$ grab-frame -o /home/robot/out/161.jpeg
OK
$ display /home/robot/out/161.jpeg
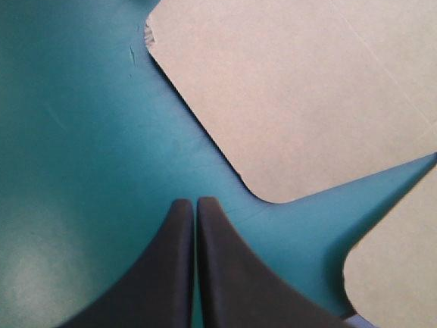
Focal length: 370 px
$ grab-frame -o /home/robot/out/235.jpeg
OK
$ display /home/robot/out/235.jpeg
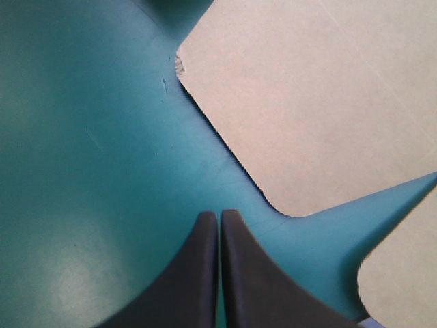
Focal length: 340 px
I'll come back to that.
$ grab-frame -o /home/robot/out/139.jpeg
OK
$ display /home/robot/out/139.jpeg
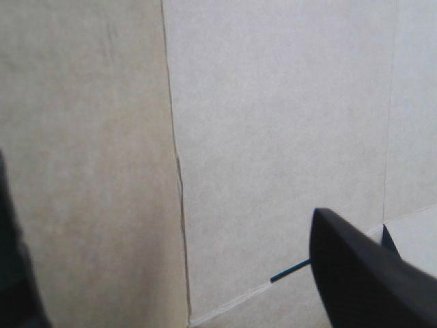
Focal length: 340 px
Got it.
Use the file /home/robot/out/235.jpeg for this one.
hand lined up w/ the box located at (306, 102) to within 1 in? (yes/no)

No.

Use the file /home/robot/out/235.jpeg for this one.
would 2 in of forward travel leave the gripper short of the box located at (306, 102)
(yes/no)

Yes.

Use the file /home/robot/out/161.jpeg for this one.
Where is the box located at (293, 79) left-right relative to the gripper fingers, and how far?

Looks like 2.2 in to the right.

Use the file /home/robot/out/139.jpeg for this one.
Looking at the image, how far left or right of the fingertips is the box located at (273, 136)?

1.3 in to the right, more or less.

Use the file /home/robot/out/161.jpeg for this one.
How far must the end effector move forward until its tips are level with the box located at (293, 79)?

4.1 in or so.

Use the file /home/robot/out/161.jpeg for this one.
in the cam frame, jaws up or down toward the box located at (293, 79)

I'd say up.

